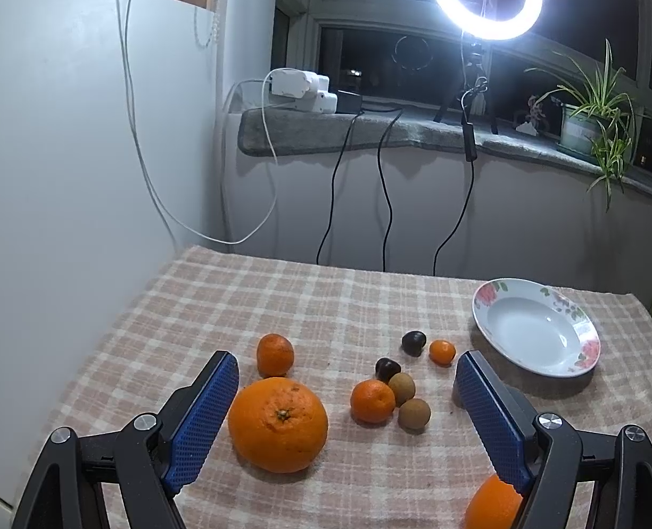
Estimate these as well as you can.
The checked cloth near <354, 514> sits 18 centimetres from the camera.
From where the picture was taken, the surface at <393, 260> is about 65 centimetres away.
Between the surface at <182, 228> and the surface at <344, 436>, the one that lies farther from the camera is the surface at <182, 228>.
